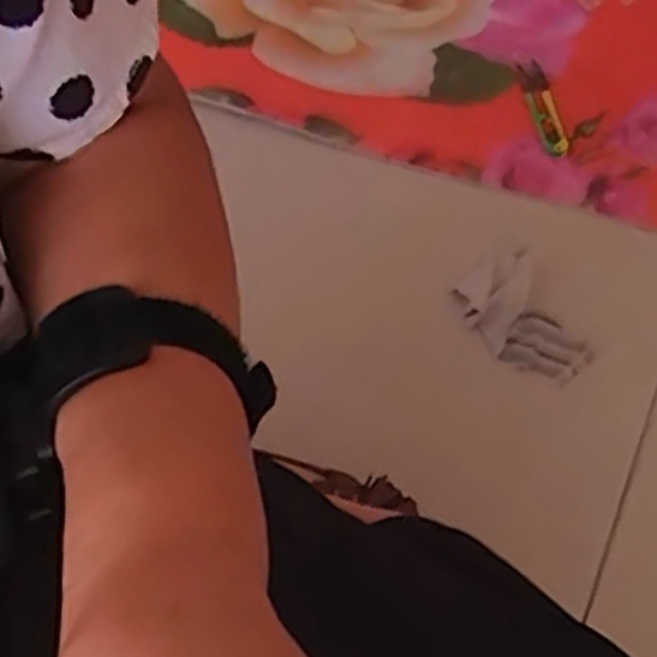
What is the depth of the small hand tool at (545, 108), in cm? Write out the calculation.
Opposite edges: (526, 61), (561, 157)
Physical size parallel to the image plane ≈ 10.0 cm
Size in the image = √((561 − 526)² + (157 − 61)²) = 102 px
Focal length ≈ 900 px
Depth = focal length × physical size ÷ size in the image = 900 × 10.0 ÷ 102 = 88.2 cm
